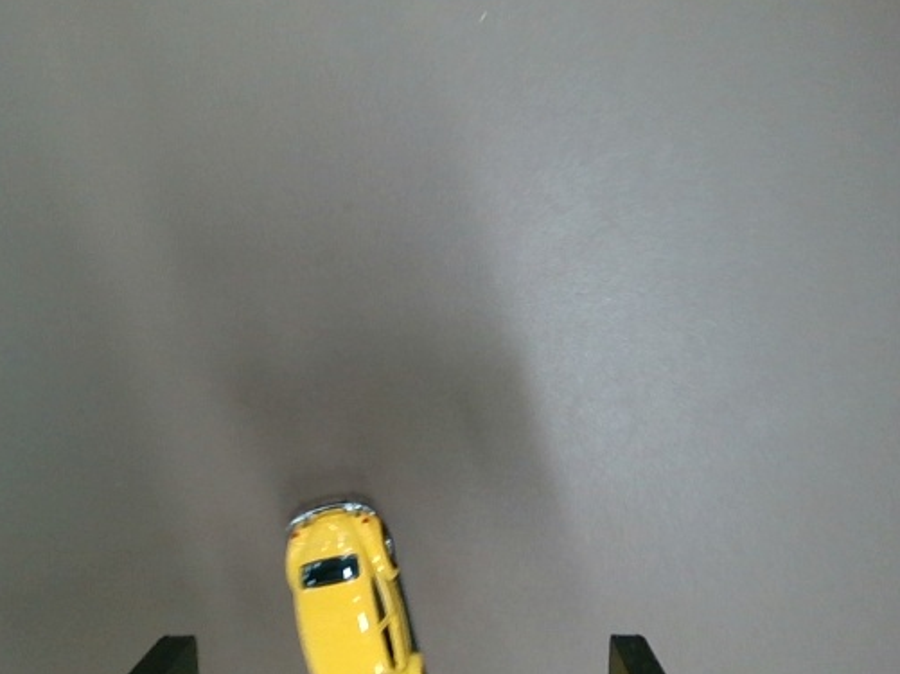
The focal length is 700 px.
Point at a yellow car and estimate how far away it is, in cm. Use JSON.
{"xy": [361, 653], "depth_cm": 29.3}
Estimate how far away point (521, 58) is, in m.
0.295
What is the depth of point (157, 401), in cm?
32.2
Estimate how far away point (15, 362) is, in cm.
32.4
